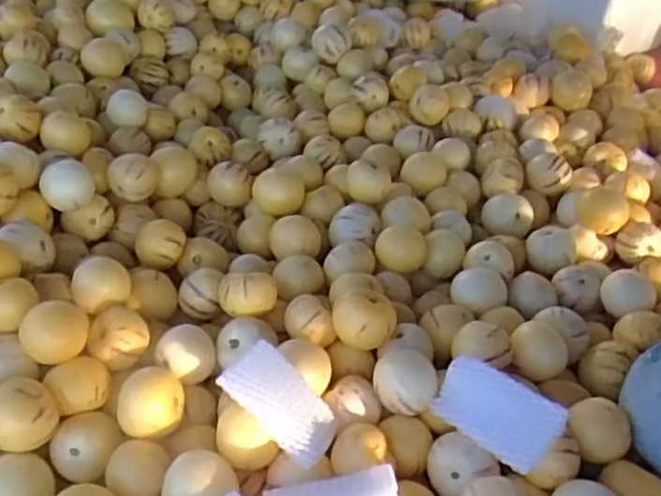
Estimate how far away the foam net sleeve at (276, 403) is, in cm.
56.6
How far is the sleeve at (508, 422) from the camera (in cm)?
56.3
